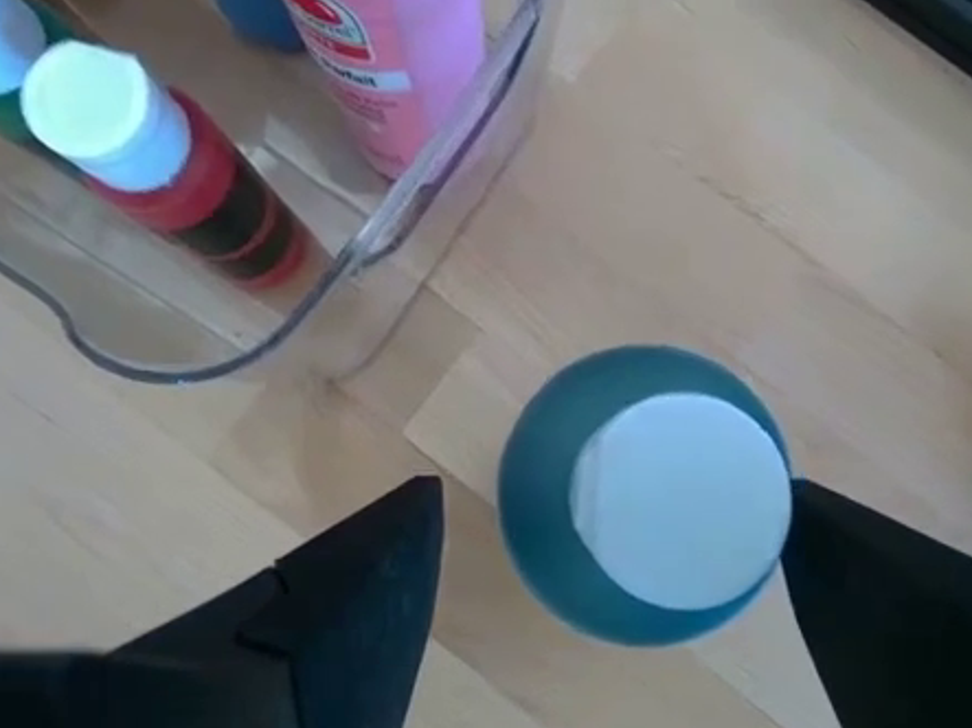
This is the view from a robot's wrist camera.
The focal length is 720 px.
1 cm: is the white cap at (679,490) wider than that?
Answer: yes
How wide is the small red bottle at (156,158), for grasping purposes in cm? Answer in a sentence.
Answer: To fit around the small red bottle at (156,158), the fingers should spread 3.2 cm.
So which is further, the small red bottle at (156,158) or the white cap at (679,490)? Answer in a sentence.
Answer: Of the small red bottle at (156,158) and the white cap at (679,490), the one sitting further away is the small red bottle.
